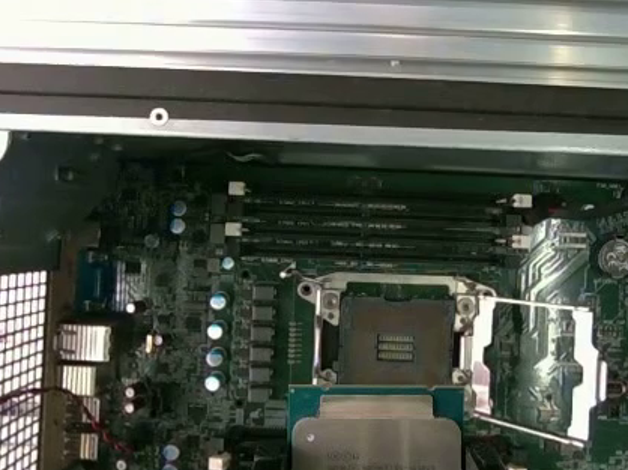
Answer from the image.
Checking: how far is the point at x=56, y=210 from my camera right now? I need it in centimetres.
23.6 centimetres.

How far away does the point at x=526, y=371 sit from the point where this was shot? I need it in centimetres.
30.5 centimetres.

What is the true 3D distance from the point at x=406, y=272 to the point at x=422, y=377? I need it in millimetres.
55 millimetres.

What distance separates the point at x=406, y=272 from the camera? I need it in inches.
12.1 inches.

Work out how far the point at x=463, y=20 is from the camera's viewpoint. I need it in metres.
0.328 metres.

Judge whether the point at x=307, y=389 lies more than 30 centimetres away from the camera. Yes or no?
No.

